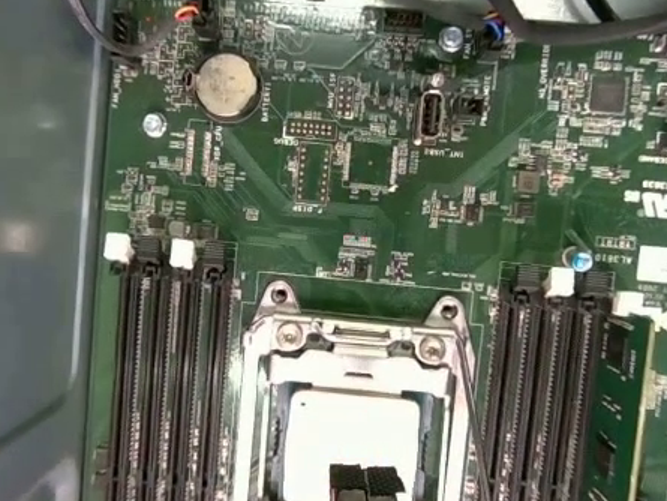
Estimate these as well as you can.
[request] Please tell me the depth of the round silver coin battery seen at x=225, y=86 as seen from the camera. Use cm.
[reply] 18.7 cm
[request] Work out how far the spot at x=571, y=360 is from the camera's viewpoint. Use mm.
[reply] 193 mm
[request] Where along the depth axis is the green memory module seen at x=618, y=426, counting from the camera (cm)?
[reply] 17.6 cm
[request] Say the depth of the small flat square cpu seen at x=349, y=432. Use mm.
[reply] 192 mm
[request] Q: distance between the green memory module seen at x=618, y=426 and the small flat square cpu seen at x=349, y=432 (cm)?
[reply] 8.0 cm
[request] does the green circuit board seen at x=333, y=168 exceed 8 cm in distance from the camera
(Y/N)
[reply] Y
